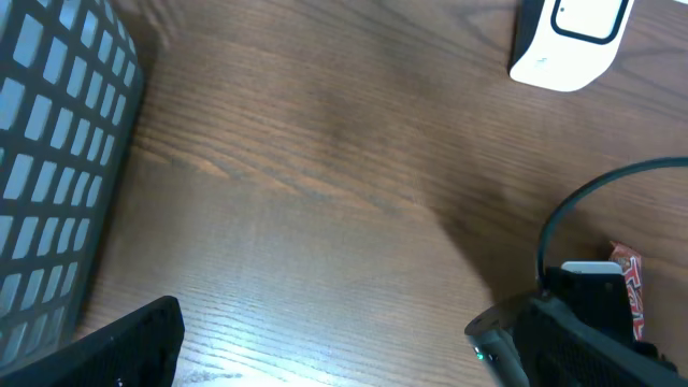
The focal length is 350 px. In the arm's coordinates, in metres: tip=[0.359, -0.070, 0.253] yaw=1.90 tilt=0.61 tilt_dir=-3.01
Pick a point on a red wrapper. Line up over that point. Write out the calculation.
Red wrapper: at (627, 257)
Spot straight below the gripper: (310, 264)
Gap right in the image ≈ 0.351 m
Gap up in the image ≈ 0.008 m
Image right, in the arm's axes = (cos(yaw), sin(yaw)) = (cos(1.90), sin(1.90)) = (-0.323, 0.946)
Image up, in the arm's axes = (-sin(yaw), cos(yaw)) = (-0.946, -0.323)
Move = gap right × image right + gap up × image up = 0.351 × (-0.323, 0.946) + 0.008 × (-0.946, -0.323) = (-0.121, 0.329) m
New position = tip + move = (0.359, -0.070) + (-0.121, 0.329) = (0.238, 0.259) m
Distance to move = √((-0.121)² + 0.329²) = 0.351 m
Already lined up (within 0.02 m)? 0.351 ≥ 0.02, so no
